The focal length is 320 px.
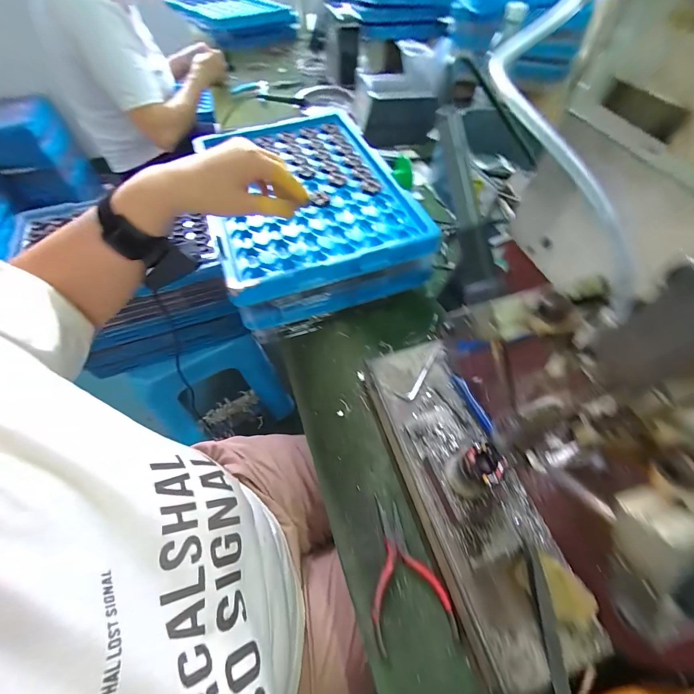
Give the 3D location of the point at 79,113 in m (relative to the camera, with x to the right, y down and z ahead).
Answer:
(-0.724, -0.631, 0.861)

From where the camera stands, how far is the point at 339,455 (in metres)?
0.367

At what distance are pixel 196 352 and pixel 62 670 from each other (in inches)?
26.88

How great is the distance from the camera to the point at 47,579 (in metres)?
0.159

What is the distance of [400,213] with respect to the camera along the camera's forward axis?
44.4 centimetres

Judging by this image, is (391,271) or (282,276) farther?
(391,271)

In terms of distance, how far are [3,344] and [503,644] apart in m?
0.423

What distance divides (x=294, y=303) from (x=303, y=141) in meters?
0.334

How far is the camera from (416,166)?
0.706 meters

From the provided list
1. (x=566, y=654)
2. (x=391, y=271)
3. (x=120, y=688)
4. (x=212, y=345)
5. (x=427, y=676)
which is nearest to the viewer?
(x=120, y=688)

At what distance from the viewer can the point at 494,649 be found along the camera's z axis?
9.46 inches

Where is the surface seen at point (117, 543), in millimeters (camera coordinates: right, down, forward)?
(-141, 121, 195)

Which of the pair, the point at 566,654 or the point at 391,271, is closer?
the point at 566,654

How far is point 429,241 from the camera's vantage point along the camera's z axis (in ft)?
1.302

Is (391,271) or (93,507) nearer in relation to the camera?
(93,507)

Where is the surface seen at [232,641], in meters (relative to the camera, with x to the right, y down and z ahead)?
(-0.081, 0.208, 0.225)

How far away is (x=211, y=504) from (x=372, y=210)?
404 mm

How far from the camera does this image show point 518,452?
185 mm

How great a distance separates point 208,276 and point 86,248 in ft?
0.958

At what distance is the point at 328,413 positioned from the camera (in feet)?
1.287

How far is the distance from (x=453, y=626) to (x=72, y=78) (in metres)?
1.306

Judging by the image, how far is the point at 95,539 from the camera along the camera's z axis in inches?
7.33

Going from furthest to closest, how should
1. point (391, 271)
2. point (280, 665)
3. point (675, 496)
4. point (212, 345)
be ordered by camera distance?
1. point (212, 345)
2. point (391, 271)
3. point (280, 665)
4. point (675, 496)
